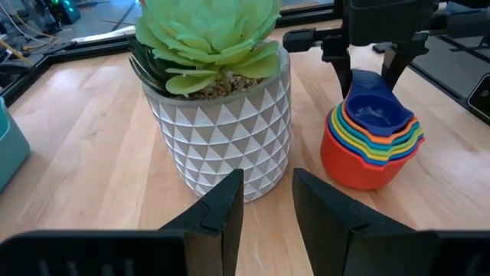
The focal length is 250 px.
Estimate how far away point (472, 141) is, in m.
0.278
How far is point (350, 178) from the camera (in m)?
0.232
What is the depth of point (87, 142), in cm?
35.3
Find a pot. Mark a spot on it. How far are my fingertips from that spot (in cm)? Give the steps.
Where the fingertips would meet: pixel (269, 184), depth: about 11.0 cm
Pot: pixel (222, 131), depth: about 18.4 cm
Ahead = object depth - fingertip depth = 18.4 - 11.0 = 7.4 cm
Right of the fingertips: about -2.8 cm
Down from the fingertips: about -2.6 cm
Total distance = sqrt(ahead^2 + right^2 + down^2) = sqrt(7.4^2 + (-2.8)^2 + (-2.6)^2) = 8.3 cm
